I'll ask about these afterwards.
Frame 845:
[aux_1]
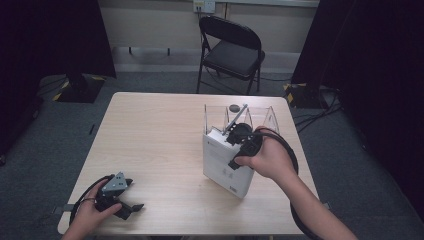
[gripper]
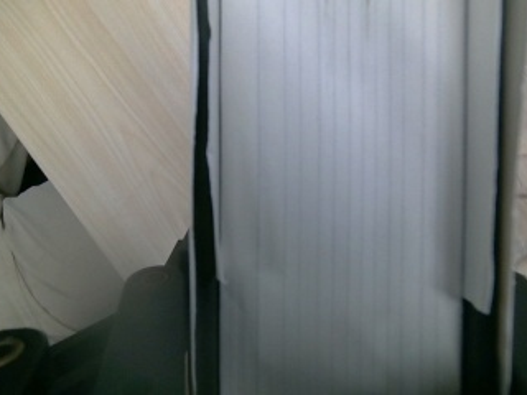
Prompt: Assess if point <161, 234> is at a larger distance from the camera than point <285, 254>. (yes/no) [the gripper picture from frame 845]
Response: Yes.

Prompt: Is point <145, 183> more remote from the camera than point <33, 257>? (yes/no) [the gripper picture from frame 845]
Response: No.

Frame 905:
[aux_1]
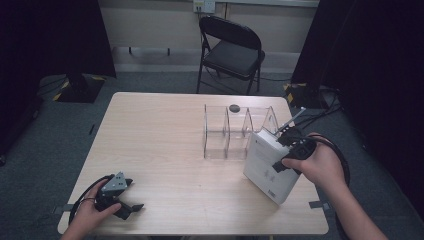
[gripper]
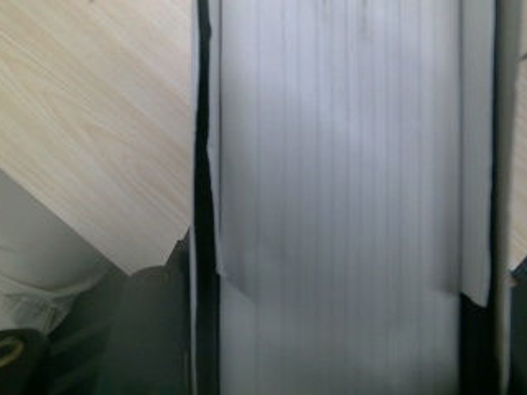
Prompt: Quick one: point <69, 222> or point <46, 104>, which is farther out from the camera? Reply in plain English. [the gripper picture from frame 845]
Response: Point <69, 222> is the farther one.

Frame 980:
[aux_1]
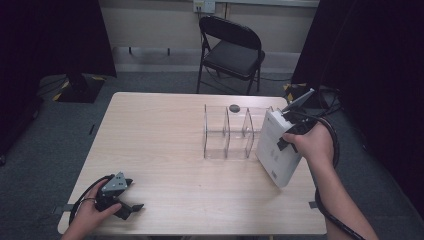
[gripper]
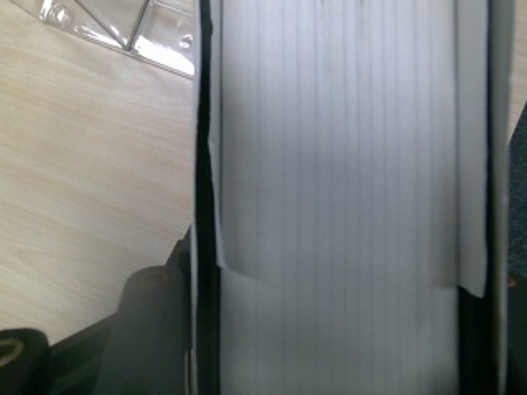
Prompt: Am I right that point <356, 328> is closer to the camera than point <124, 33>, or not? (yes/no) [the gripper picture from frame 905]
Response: Yes.

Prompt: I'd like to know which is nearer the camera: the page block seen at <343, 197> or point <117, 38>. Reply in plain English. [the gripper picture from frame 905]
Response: The page block seen at <343, 197>.

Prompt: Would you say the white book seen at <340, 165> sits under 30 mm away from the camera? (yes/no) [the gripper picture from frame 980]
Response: No.

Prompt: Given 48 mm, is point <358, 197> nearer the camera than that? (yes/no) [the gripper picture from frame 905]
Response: No.

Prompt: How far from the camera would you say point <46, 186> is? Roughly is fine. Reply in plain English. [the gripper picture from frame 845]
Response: Estimated at 408 mm.

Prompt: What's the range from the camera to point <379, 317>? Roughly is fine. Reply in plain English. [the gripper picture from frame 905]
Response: I'd say 64 mm.

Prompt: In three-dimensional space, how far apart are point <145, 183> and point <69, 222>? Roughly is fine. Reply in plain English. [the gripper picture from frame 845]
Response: The distance is about 138 mm.

